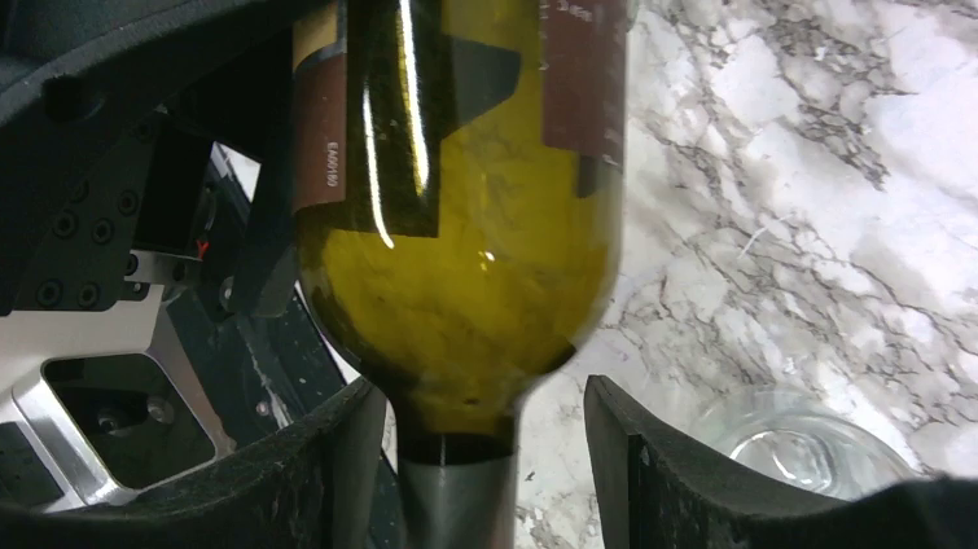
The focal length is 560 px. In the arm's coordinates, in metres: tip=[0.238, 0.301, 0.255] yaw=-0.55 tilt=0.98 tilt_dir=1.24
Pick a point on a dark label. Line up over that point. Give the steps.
Dark label: pixel (586, 26)
Going straight down, the gripper lands at: (487, 385)
Gap right in the image ≈ 0.036 m
Gap up in the image ≈ 0.068 m
Image right, in the arm's axes = (cos(yaw), sin(yaw)) = (cos(-0.55), sin(-0.55)) = (0.853, -0.523)
Image up, in the arm's axes = (-sin(yaw), cos(yaw)) = (0.523, 0.853)
Move = gap right × image right + gap up × image up = 0.036 × (0.853, -0.523) + 0.068 × (0.523, 0.853) = (0.066, 0.039) m
New position = tip + move = (0.238, 0.301) + (0.066, 0.039) = (0.304, 0.340) m
Length of the move = √(0.066² + 0.039²) = 0.077 m
Lined up before the move (within 0.02 m)? 0.077 ≥ 0.02, so no
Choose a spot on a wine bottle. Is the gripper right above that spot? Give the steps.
Wine bottle: pixel (460, 91)
Going straight down, the gripper lands at: (487, 385)
Gap right in the image ≈ 0.016 m (as if seen from straight overhead; perspective puts the point's pixel left of the landing spot)
Gap up in the image ≈ 0.052 m
Image right, in the arm's axes = (cos(yaw), sin(yaw)) = (cos(-0.55), sin(-0.55)) = (0.853, -0.523)
Image up, in the arm's axes = (-sin(yaw), cos(yaw)) = (0.523, 0.853)
Move = gap right × image right + gap up × image up = 0.016 × (0.853, -0.523) + 0.052 × (0.523, 0.853) = (0.041, 0.036) m
New position = tip + move = (0.238, 0.301) + (0.041, 0.036) = (0.279, 0.337) m
Length of the move = √(0.041² + 0.036²) = 0.055 m
Lined up (within 0.02 m)? 0.055 ≥ 0.02, so no
